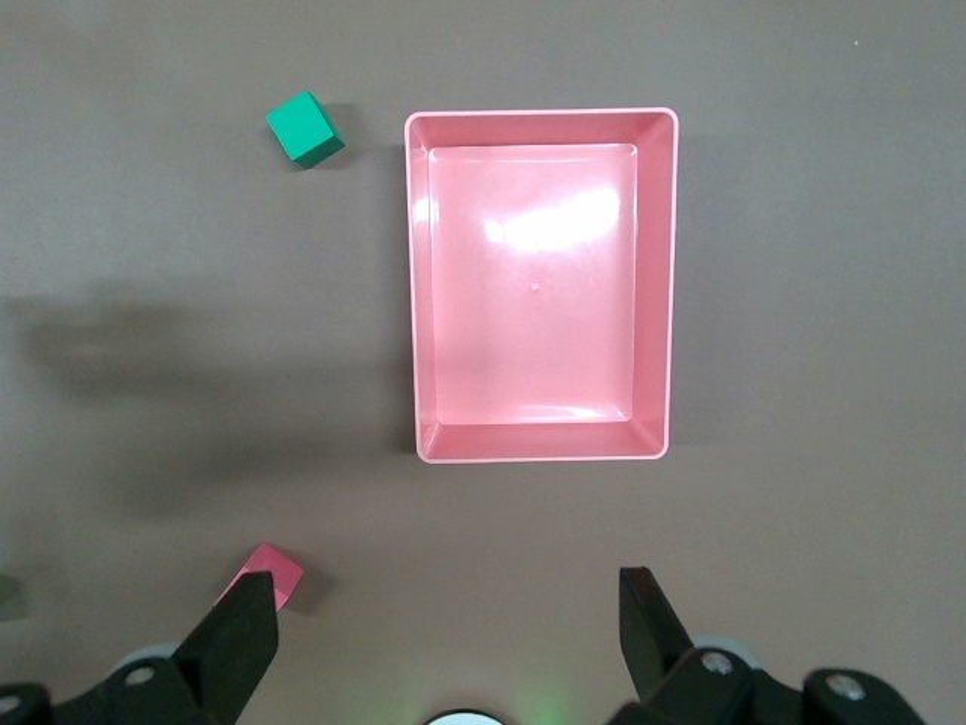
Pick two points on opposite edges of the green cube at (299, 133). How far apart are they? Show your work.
True size ≈ 5.1 cm
Endpoints: (283, 144), (327, 116)
Size in the image = sqrt((327 - 283)^2 + (144 - 116)^2) = 52 px
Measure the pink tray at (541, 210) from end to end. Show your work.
True size ≈ 32.4 cm
Endpoints: (540, 112), (547, 459)
Size in the image = sqrt((547 - 540)^2 + (459 - 112)^2) = 347 px
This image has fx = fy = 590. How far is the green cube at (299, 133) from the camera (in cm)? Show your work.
Depth = focal length * true size / size in the image = 590 * 5.1 / 52 = 57.9 cm
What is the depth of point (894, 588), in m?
0.690
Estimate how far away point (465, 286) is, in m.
0.631
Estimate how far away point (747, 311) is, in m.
0.633
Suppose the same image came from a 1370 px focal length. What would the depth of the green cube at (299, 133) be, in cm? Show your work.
Depth = focal length * true size / size in the image = 1370 * 5.1 / 52 = 134.4 cm
